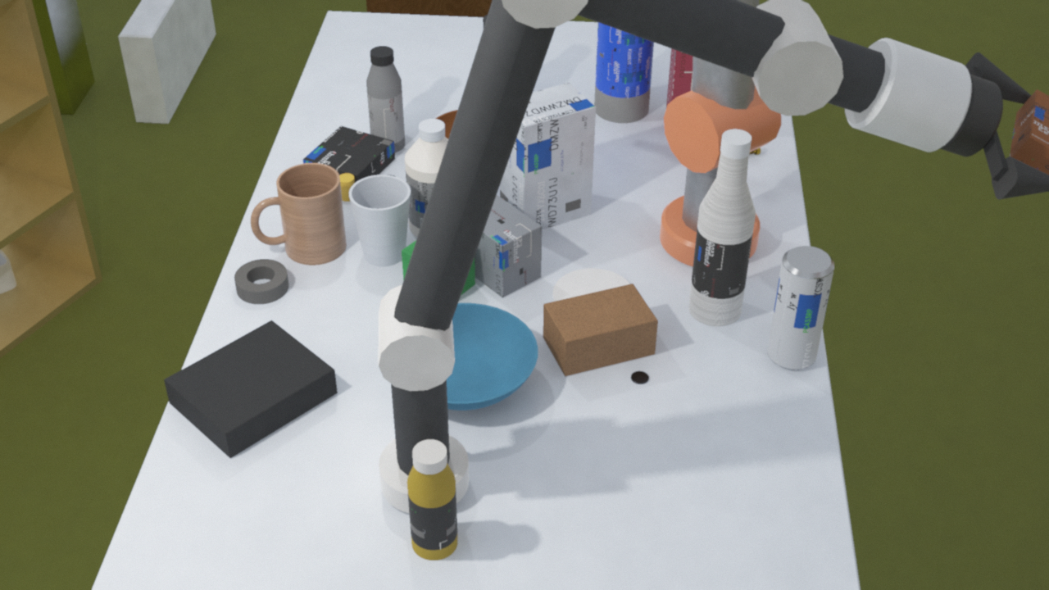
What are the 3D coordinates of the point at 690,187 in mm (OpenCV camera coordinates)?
(192, -125, 1534)

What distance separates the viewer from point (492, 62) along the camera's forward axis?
3.231 feet

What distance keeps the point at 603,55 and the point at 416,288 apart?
0.739 meters

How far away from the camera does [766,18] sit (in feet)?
3.304

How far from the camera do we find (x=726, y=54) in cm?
100.2

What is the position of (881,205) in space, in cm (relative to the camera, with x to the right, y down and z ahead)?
(80.9, -20.4, 300.5)

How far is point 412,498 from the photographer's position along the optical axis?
3.877 ft

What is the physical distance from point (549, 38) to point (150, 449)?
2.068 feet

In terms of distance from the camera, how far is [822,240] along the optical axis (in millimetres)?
2902

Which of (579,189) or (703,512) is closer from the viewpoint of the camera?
(703,512)

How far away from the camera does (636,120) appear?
181.0cm

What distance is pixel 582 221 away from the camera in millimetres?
1633

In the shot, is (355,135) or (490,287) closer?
(490,287)

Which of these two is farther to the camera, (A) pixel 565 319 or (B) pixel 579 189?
(B) pixel 579 189

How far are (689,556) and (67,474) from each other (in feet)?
4.882

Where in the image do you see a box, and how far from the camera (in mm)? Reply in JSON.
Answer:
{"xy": [354, 153], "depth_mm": 1694}

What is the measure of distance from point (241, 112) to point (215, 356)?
2.014 m

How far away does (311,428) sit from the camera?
135.6 cm
